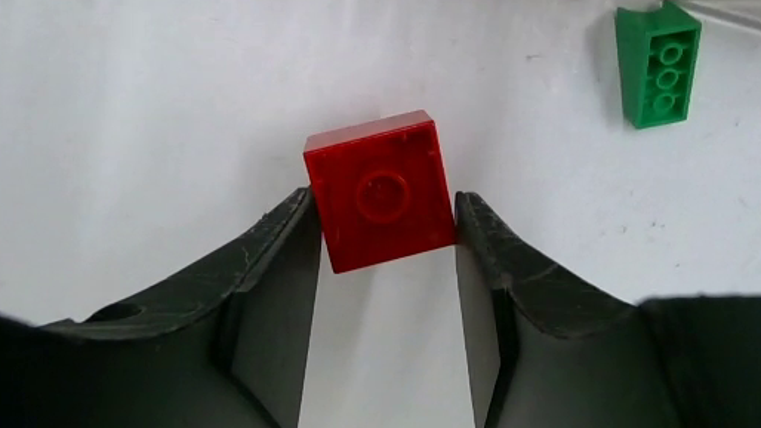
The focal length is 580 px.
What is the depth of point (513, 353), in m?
0.06
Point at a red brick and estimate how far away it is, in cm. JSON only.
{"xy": [379, 188], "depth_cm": 13.7}
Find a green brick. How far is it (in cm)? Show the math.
Position in the image: (659, 65)
Endpoints: (656, 8), (666, 123)
Span in the image = √((666 - 656)² + (123 - 8)²) = 115 px
Real span ≈ 3.4 cm
Distance from the camera = focal length · real span / span in the image = 580 · 3.4 / 115 = 17.1 cm
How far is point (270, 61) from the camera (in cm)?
16.8
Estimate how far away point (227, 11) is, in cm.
16.4
